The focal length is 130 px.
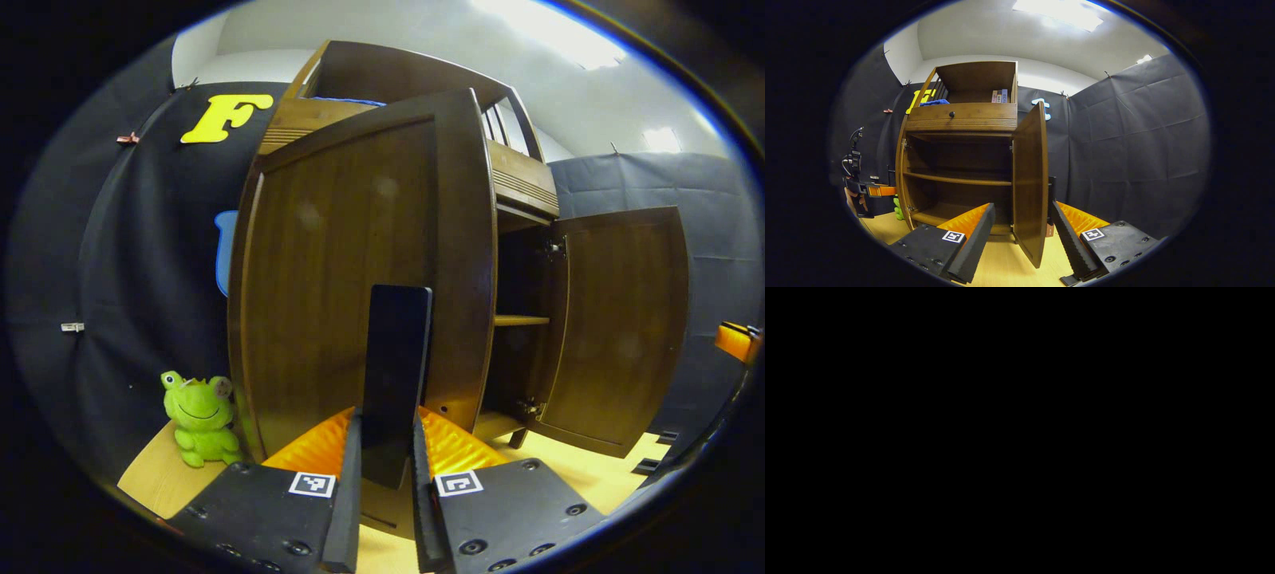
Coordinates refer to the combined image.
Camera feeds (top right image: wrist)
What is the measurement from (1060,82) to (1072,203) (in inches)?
81.43

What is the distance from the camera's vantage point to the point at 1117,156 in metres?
0.731

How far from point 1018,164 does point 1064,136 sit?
968 millimetres

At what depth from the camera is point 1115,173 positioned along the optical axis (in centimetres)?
72.6

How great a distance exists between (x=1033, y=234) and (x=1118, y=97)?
1.141 meters

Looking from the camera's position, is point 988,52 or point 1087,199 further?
point 988,52

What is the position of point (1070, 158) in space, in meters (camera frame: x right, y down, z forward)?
(0.499, 0.136, 1.195)

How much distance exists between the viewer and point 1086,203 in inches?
35.94

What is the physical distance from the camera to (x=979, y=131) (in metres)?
0.520

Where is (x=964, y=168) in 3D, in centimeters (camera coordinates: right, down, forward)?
(-37.1, 16.2, 77.3)

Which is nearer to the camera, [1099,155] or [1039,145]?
[1039,145]

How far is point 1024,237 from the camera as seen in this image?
320mm

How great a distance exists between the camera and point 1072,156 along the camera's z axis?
3.854 feet

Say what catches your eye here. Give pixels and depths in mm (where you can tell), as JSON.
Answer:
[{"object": "shelf", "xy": [956, 180]}, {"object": "brown shoe cabinet", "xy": [960, 119], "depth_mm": 509}, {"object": "blue cloth", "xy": [934, 102], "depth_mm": 539}]

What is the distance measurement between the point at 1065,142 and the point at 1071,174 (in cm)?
37.4

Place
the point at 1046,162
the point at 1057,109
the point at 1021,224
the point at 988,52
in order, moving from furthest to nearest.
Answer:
the point at 988,52, the point at 1057,109, the point at 1021,224, the point at 1046,162

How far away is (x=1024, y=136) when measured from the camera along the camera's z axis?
376 millimetres

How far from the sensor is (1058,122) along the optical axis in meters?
1.277
